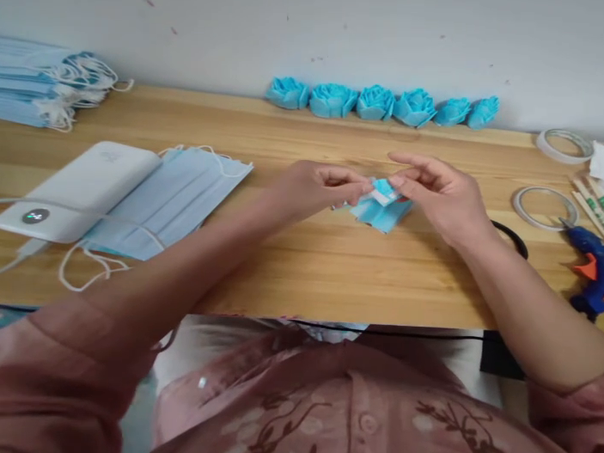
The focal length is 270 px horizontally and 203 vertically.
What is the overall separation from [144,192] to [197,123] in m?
0.151

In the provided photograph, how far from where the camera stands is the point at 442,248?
0.296m

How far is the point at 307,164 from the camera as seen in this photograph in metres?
0.246

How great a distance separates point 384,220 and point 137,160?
0.295 metres

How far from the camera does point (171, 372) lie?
449mm

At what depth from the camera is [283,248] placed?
315 mm

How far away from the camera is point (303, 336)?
1.584 feet

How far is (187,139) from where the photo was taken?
0.383 m

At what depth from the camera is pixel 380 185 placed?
0.836 feet

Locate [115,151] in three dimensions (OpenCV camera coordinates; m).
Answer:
(-0.202, -0.114, 0.341)

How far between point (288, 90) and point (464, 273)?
39.3 cm

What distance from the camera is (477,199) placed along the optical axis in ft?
0.712

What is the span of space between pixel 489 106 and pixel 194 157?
1.390ft

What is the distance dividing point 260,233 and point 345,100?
0.983ft

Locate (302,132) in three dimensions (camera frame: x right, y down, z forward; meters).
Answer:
(0.001, -0.179, 0.381)

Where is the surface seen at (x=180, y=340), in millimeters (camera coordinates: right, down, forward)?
(-164, 212, 455)

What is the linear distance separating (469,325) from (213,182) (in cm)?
35.1

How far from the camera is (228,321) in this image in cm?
47.9
